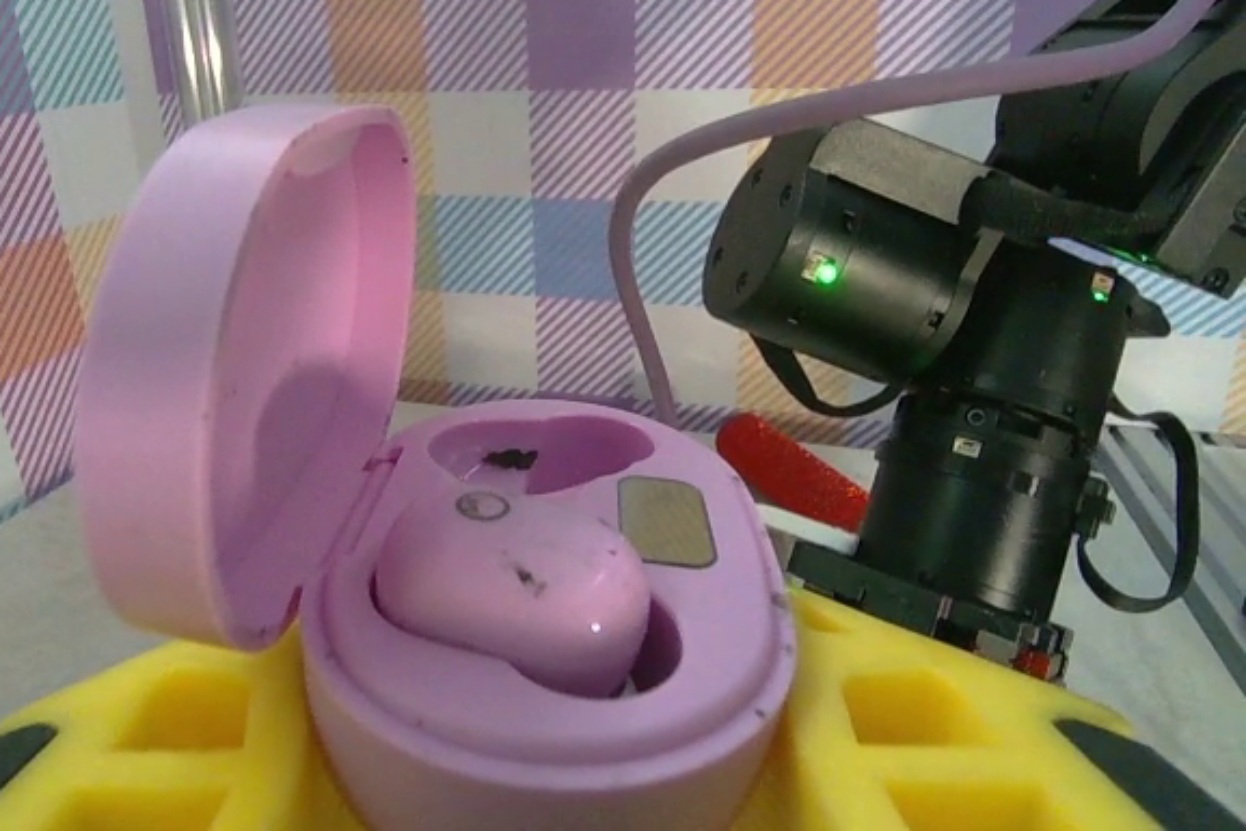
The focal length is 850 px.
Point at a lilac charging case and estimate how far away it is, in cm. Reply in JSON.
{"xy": [245, 480], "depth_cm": 7.5}
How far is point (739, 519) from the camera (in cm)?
8.0
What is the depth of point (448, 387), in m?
0.802
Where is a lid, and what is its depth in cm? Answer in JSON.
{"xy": [178, 387], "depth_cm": 5.3}
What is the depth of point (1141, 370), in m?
0.623
